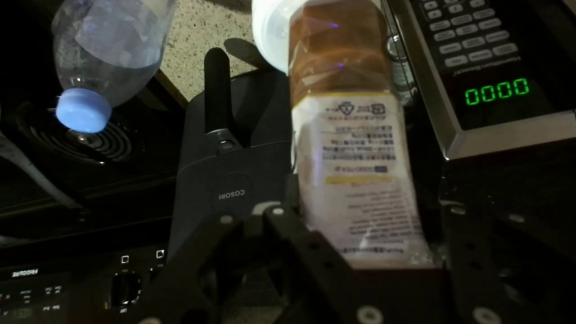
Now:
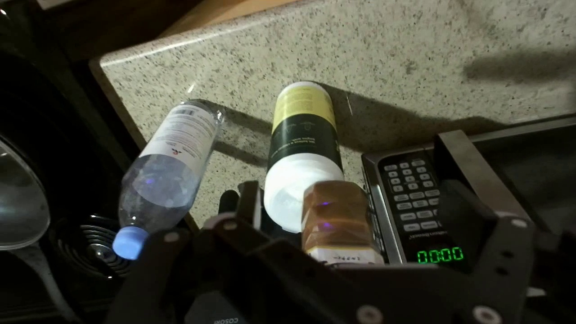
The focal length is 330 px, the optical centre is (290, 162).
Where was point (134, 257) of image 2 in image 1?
[92, 129]
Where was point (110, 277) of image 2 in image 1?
[102, 162]
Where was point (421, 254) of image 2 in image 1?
[470, 92]
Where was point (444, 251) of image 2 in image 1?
[502, 85]
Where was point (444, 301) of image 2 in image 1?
on the gripper
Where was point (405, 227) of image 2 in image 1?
[446, 61]
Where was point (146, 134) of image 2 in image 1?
out of view
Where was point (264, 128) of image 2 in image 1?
out of view
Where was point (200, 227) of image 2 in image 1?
[189, 100]
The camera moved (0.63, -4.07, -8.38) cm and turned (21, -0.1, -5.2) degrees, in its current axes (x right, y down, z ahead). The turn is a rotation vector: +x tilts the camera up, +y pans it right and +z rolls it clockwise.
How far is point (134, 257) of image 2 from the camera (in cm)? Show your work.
Same point in image 1: (92, 129)
Lens distortion: small
Corrected for the turn = (92, 129) rotated by (-21, 0.1, 5.2) degrees = (87, 233)
Disparity in x = 87 - 134 = -47 px
Pixels from centre = 87 - 290 = -203 px
Depth = (focal length * move right - pixels from centre * move ahead) / disparity = (330 * 0.63 - (-203) * (-8.38)) / (-47) = (207.9 - 1701.14) / (-47) = -1493.24 / (-47) = 31.8 cm
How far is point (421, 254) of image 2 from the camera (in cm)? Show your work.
Same point in image 1: (470, 92)
Lens distortion: small
Corrected for the turn = (470, 92) rotated by (-21, 0.1, 5.2) degrees = (471, 231)
Disparity in x = 471 - 421 = 50 px
Pixels from centre = 471 - 290 = 181 px
Depth = (focal length * move right - pixels from centre * move ahead) / disparity = (330 * 0.63 - 181 * (-8.38)) / 50 = (207.9 - (-1516.78)) / 50 = 1724.68 / 50 = 34.5 cm
